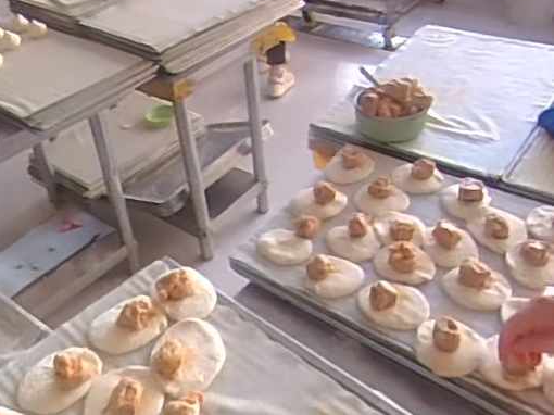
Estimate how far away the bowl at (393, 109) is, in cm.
123.9
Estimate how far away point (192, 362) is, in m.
0.738
